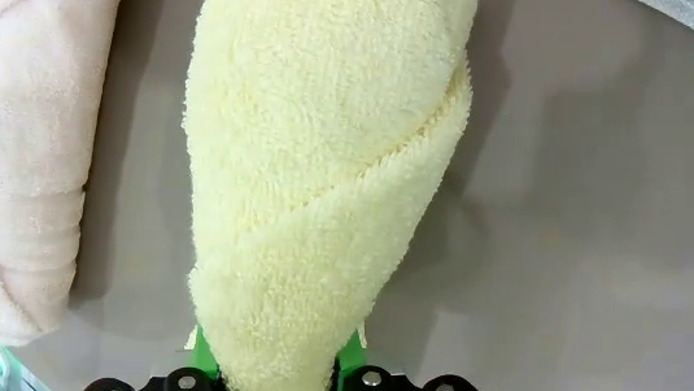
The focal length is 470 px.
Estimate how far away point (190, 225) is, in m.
0.208
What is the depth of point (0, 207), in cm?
17.7
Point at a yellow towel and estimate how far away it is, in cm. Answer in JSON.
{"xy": [328, 91], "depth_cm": 9.2}
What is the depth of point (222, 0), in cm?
9.6
